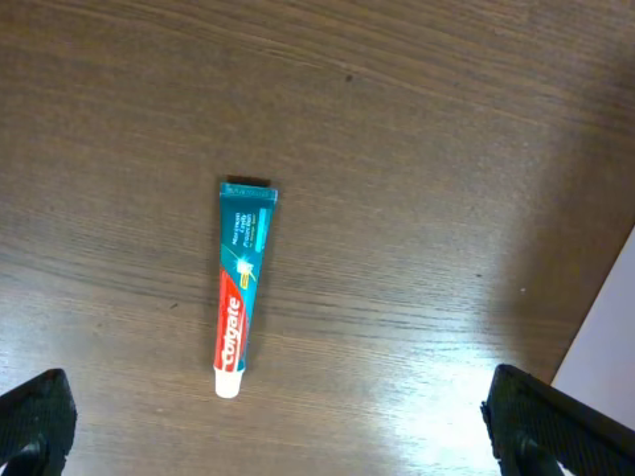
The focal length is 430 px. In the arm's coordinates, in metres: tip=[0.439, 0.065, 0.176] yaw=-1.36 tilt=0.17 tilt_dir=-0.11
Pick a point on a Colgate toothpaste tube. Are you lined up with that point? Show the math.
Colgate toothpaste tube: pixel (249, 202)
Going straight down, the gripper lands at: (268, 209)
Offset right in the picture ≈ -0.012 m
Offset up in the picture ≈ 0.003 m
Picture right, in the arm's axes = (cos(yaw), sin(yaw)) = (cos(-1.36), sin(-1.36)) = (0.209, -0.978)
Picture up, in the arm's axes = (-sin(yaw), cos(yaw)) = (0.978, 0.209)
Move = offset right × picture right + offset up × picture up = -0.012 × (0.209, -0.978) + 0.003 × (0.978, 0.209) = (0.000, 0.012) m
Goal = tip + move = (0.439, 0.065) + (0.000, 0.012) = (0.439, 0.077) m
Length of the move = √(0.000² + 0.012²) = 0.012 m
Lined up (within 0.02 m)? 0.012 < 0.02, so yes
